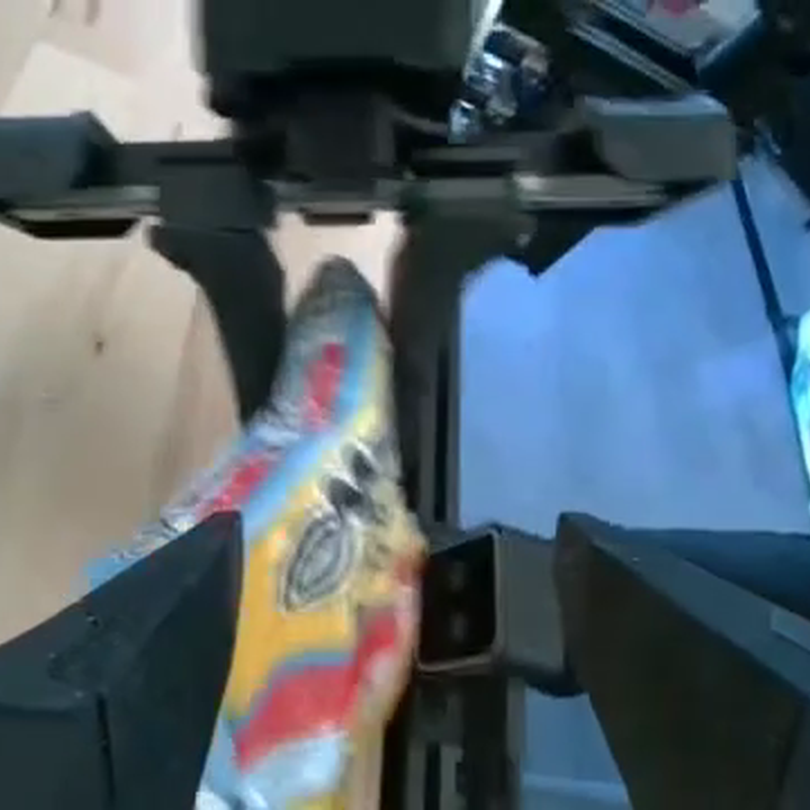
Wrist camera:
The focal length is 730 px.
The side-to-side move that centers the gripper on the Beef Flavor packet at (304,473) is 1.5 cm to the left.
